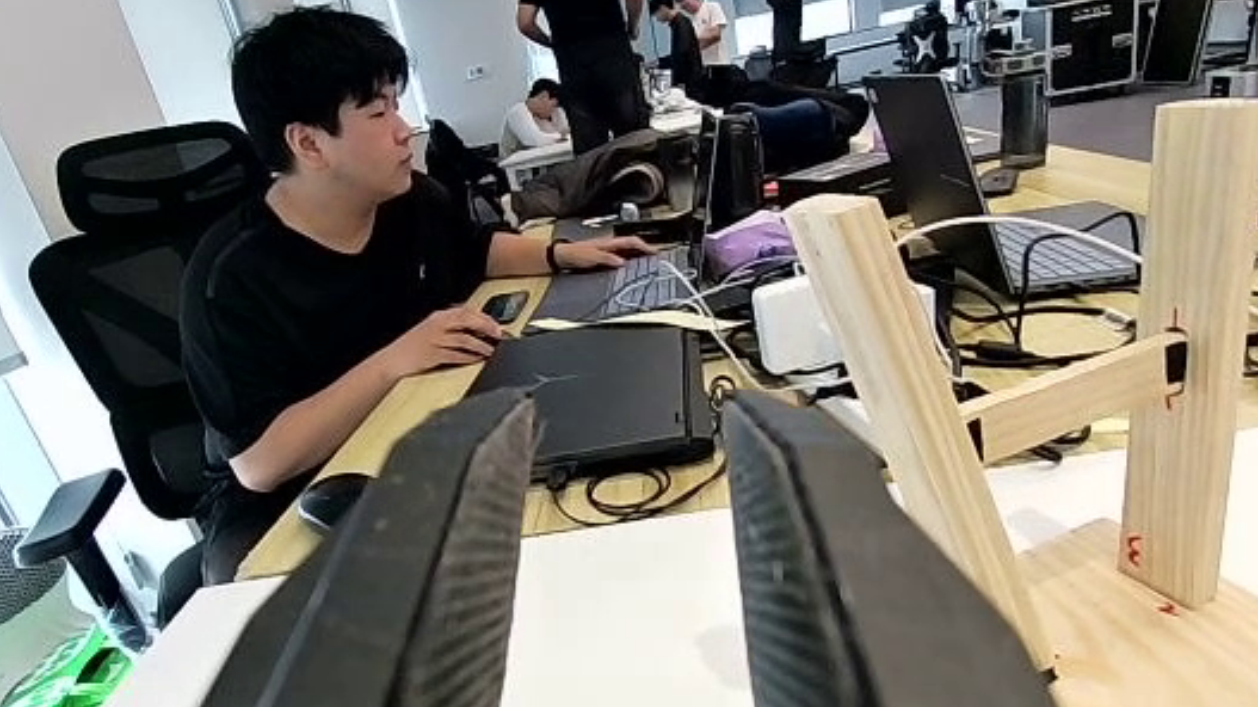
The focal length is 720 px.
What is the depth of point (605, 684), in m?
0.377
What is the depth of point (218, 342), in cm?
92.1
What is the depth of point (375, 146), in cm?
97.1
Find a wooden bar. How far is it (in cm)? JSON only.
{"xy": [1211, 142], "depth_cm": 26.5}
